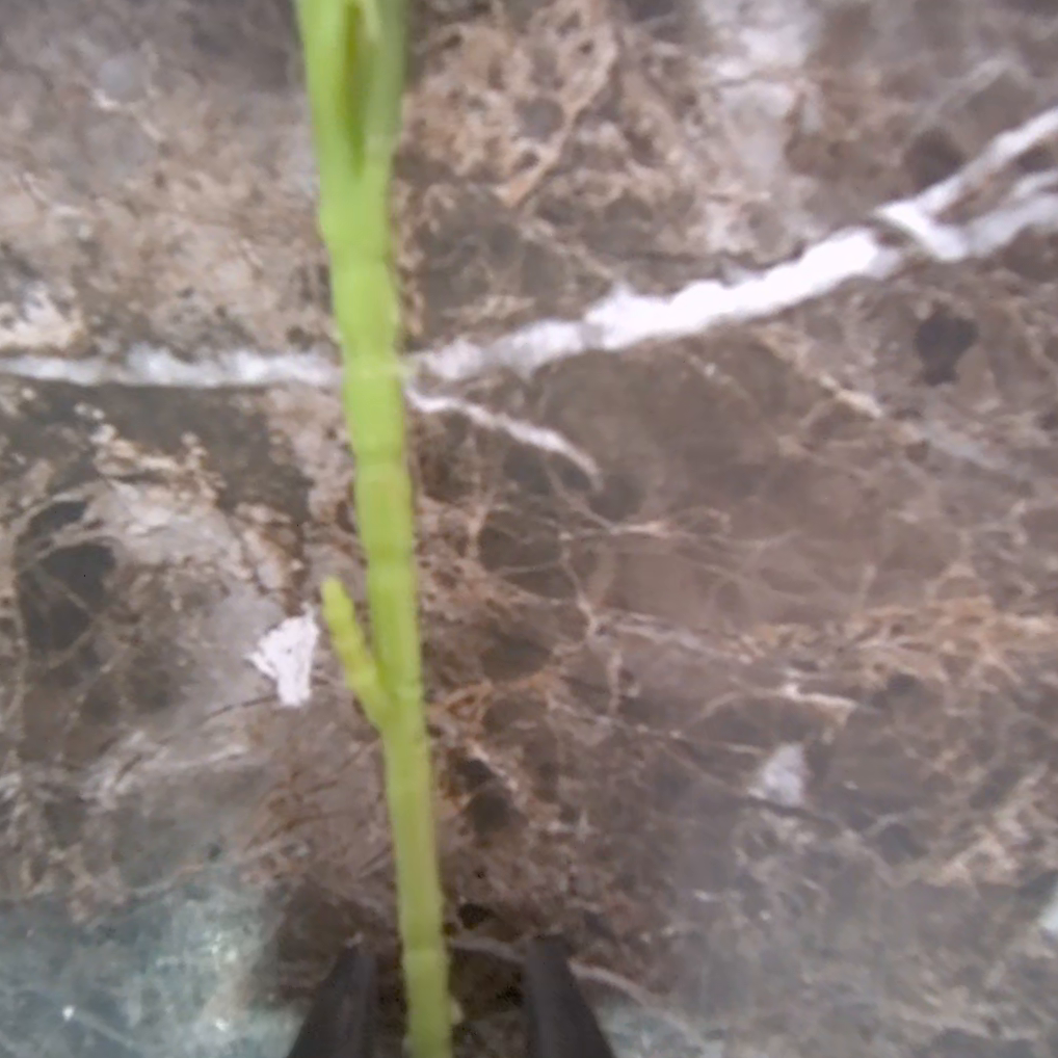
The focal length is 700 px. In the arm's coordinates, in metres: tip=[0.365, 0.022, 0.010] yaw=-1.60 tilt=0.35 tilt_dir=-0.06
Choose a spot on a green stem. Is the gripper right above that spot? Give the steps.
Green stem: pixel (375, 390)
Going straight down, the gripper lands at: (450, 970)
Offset right in the picture ~ -0.010 m
Offset up in the picture ~ 0.074 m
Picture right, in the arm's axes = (cos(yaw), sin(yaw)) = (cos(-1.60), sin(-1.60)) = (-0.029, -1.000)
Picture up, in the arm's axes = (-sin(yaw), cos(yaw)) = (1.000, -0.029)
Move = offset right * picture right + offset up * picture up = -0.010 * (-0.029, -1.000) + 0.074 * (1.000, -0.029) = (0.074, 0.008) m
Goal = tip + move = (0.365, 0.022) + (0.074, 0.008) = (0.439, 0.030) m
Length of the move = sqrt(0.074**2 + 0.008**2) = 0.074 m
Lined up (within 0.02 m)? 0.074 >= 0.02, so no
